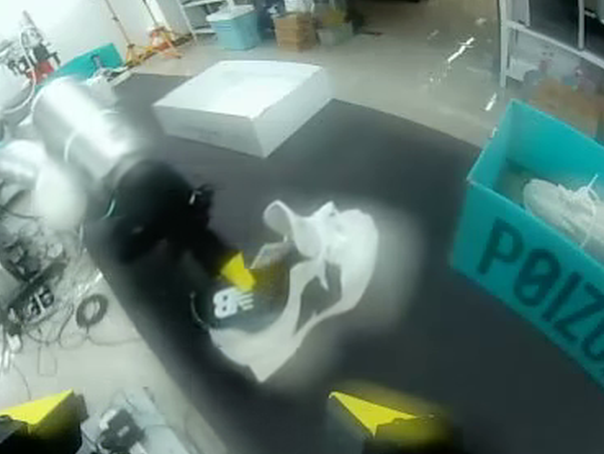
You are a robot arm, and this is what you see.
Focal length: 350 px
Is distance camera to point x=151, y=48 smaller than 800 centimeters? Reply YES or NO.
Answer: YES
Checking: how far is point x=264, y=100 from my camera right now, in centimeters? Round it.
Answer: 72 centimeters
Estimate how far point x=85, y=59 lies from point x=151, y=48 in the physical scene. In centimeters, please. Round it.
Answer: 313 centimeters
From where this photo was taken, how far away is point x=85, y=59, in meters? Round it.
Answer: 1.56 meters
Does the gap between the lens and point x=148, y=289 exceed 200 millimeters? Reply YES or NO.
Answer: YES
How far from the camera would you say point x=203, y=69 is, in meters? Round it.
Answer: 3.35 meters
